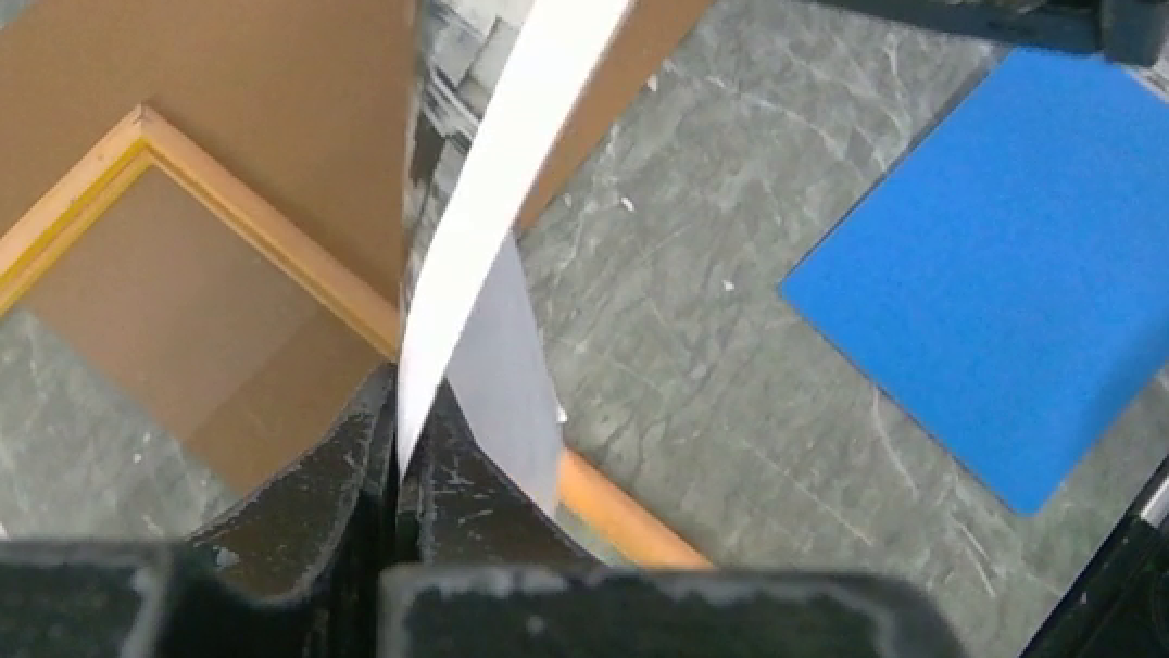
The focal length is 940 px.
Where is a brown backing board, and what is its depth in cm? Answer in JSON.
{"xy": [224, 16], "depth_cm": 53.2}
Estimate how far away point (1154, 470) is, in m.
0.46
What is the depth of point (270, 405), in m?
0.46
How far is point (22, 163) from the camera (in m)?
0.50
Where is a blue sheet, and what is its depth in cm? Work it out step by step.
Location: (1063, 231)
Opposite edges: (919, 145), (1161, 363)
Size in pixels = sqrt((1161 - 919)**2 + (363 - 145)**2) = 326 px
True size ~ 15.9 cm
Distance = focal length * true size / size in pixels = 940 * 15.9 / 326 = 45.8 cm
